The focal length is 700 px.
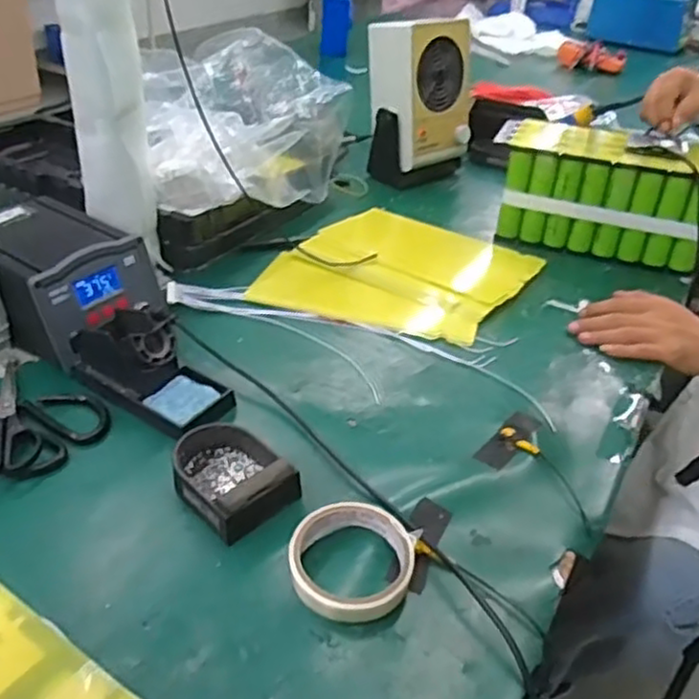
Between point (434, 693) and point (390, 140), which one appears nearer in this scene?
point (434, 693)

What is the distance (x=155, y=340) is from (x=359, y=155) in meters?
0.75

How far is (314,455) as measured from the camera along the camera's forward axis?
636 millimetres

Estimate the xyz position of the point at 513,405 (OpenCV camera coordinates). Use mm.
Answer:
(161, 55, 690)

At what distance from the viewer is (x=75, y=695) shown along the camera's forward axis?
12.00 inches

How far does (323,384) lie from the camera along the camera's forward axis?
0.69 m

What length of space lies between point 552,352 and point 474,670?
15.65 inches

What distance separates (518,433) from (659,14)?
2069mm

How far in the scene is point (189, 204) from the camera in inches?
34.38

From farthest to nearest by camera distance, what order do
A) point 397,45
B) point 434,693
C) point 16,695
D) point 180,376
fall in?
point 397,45 → point 180,376 → point 434,693 → point 16,695

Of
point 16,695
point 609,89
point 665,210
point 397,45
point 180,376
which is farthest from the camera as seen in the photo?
point 609,89

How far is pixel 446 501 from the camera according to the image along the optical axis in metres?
0.58

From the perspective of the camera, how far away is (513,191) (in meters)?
0.98

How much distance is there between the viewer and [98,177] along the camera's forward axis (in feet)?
2.53

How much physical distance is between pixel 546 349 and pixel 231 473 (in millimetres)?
381

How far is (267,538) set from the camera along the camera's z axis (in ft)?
1.81

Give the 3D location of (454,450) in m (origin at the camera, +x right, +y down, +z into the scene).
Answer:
(0.094, 0.091, 0.633)

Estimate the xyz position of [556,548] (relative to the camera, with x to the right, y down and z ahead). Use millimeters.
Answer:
(163, 156, 554)

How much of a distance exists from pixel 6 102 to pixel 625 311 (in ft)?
4.66

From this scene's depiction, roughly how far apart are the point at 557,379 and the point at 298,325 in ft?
0.94

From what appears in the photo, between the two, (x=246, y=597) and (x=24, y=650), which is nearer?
(x=24, y=650)

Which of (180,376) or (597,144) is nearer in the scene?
(180,376)

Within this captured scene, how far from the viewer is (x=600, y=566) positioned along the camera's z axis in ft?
3.12
